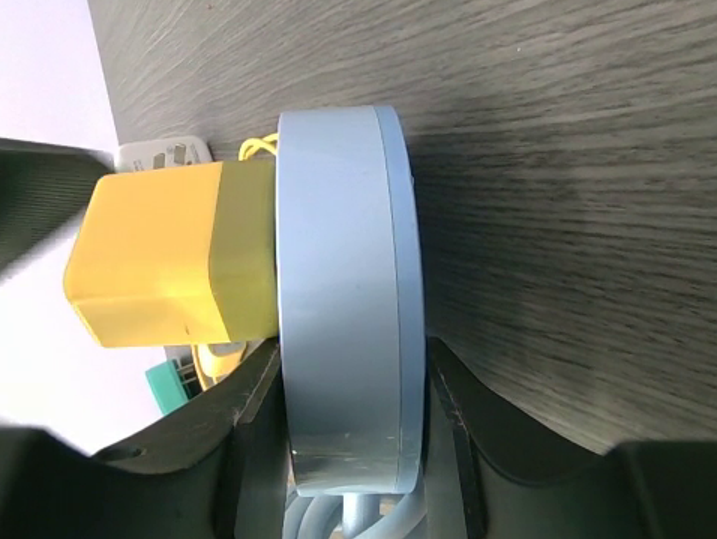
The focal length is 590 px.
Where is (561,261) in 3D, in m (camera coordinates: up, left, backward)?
(0.002, -0.046, -0.131)

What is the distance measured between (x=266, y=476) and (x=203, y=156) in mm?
301

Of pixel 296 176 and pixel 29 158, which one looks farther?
pixel 29 158

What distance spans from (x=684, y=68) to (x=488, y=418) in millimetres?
67

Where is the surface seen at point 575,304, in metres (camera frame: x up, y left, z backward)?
(-0.008, -0.048, -0.130)

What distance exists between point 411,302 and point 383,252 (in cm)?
1.1

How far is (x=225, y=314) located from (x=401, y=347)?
40 mm

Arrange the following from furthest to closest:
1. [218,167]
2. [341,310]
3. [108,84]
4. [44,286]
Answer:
[44,286] → [108,84] → [218,167] → [341,310]

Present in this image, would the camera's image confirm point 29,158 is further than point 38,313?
No

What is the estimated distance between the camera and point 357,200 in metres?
0.115

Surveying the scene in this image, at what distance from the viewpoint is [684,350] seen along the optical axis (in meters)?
0.108

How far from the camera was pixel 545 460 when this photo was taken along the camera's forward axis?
6.9cm

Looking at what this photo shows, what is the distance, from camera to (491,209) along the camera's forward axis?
0.488 feet

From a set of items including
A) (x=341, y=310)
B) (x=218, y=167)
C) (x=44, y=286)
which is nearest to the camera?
(x=341, y=310)

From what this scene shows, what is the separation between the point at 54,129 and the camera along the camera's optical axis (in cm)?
78.3

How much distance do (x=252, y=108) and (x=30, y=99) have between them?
2.037 ft

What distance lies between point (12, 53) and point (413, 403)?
83.2cm

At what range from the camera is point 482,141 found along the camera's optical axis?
14.6 centimetres

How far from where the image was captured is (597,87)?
113mm

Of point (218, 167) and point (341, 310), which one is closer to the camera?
point (341, 310)

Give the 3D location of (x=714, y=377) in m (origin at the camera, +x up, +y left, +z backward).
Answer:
(-0.020, -0.064, -0.104)

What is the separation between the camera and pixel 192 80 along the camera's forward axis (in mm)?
378

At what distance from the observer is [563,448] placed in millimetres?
75
